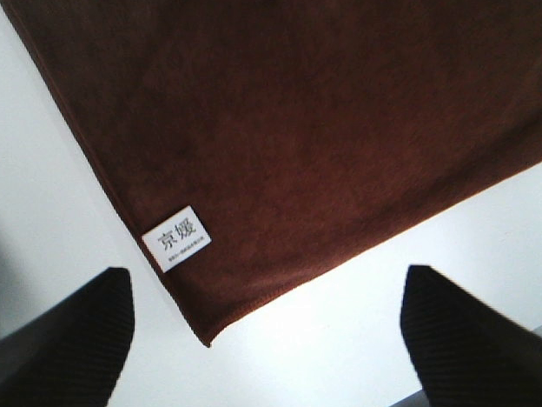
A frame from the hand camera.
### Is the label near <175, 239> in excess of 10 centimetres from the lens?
yes

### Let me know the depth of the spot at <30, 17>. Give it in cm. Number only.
21.9

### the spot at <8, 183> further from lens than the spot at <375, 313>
no

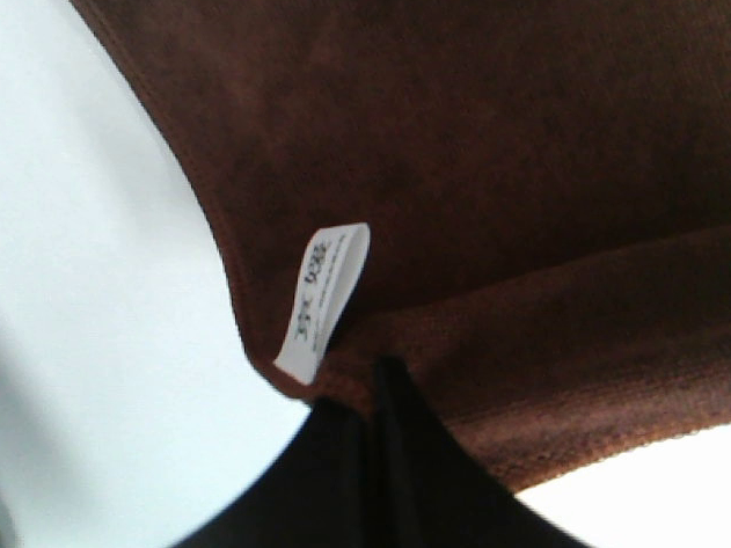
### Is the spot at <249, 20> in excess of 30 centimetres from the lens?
no

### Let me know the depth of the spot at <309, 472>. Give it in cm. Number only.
7.7

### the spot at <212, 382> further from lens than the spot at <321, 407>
yes

